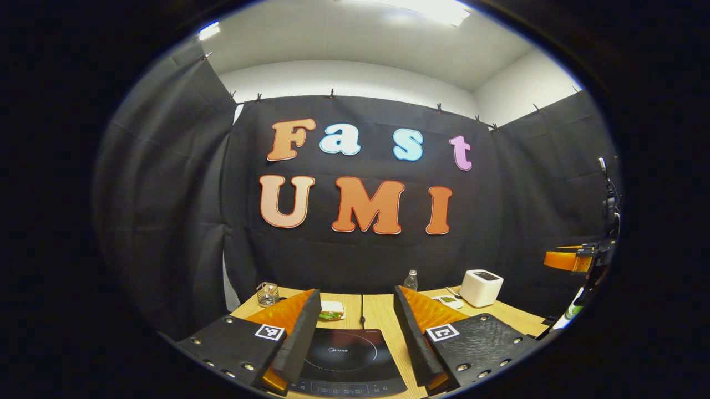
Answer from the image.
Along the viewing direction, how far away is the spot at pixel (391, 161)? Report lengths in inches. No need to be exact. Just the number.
38
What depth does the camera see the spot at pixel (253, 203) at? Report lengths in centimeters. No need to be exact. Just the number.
91
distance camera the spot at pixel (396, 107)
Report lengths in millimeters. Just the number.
988
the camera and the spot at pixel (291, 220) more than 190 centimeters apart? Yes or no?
No
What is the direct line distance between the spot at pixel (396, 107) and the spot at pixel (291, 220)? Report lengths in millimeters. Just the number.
1028
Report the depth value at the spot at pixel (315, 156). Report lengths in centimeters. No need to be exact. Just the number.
94
